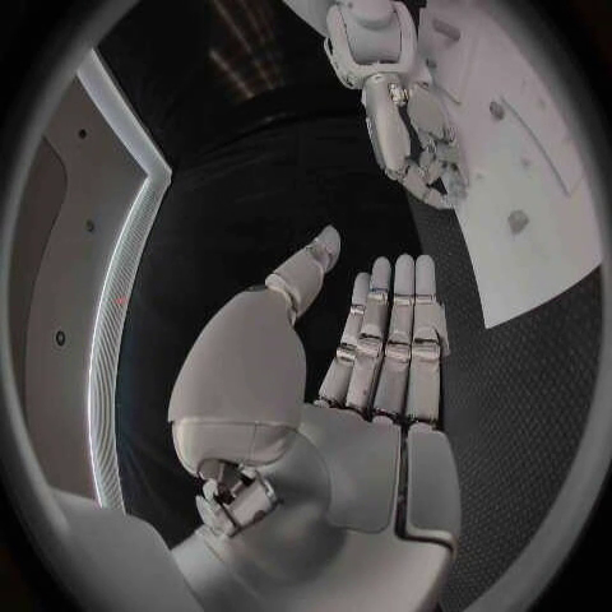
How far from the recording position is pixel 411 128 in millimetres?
261
